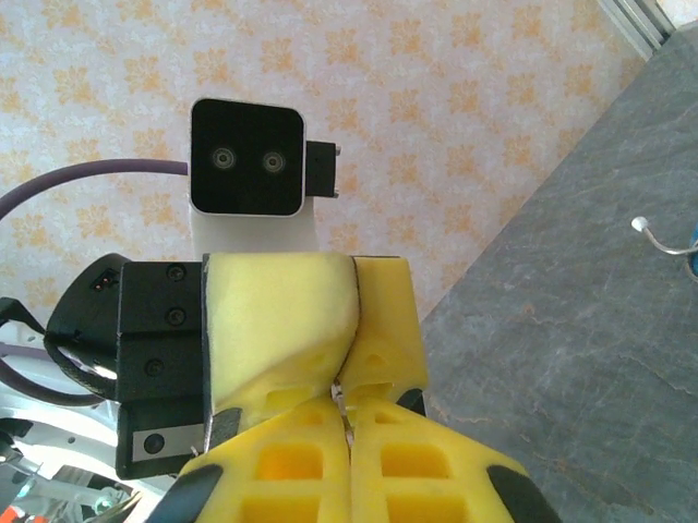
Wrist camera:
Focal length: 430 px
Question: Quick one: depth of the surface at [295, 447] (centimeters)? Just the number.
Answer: 7.1

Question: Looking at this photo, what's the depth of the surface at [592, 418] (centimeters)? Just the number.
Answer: 32.5

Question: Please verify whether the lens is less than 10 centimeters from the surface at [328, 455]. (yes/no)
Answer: Yes

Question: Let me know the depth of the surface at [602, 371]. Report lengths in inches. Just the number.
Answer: 13.6

